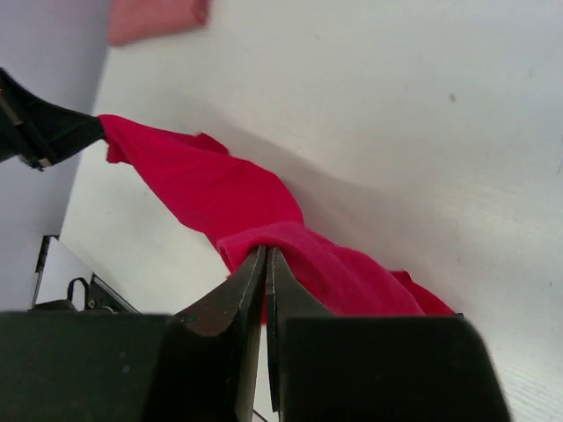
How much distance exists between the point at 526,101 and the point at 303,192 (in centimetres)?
26.8

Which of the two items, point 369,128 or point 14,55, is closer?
point 369,128

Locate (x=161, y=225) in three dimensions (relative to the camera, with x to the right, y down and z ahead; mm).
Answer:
(-218, 17, 623)

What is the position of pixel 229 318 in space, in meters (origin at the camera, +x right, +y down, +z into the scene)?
(-0.011, 0.022, 0.073)

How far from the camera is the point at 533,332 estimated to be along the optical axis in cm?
33.5

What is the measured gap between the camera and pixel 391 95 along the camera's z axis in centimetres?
42.2

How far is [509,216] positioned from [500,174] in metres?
0.04

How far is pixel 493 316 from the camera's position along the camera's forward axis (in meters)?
0.35

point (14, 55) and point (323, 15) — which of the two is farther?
point (14, 55)

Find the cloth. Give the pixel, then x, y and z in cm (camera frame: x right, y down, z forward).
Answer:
(264, 211), at (-2.2, -0.6, 43.4)

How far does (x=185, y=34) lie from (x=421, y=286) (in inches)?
22.62

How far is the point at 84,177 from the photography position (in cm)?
76.6

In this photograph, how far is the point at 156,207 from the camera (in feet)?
2.08

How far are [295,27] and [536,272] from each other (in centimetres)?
43.5

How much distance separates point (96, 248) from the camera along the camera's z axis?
0.72 meters

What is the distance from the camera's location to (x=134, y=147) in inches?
16.32

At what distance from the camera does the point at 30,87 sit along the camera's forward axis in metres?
0.69

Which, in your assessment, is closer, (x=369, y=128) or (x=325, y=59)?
(x=369, y=128)
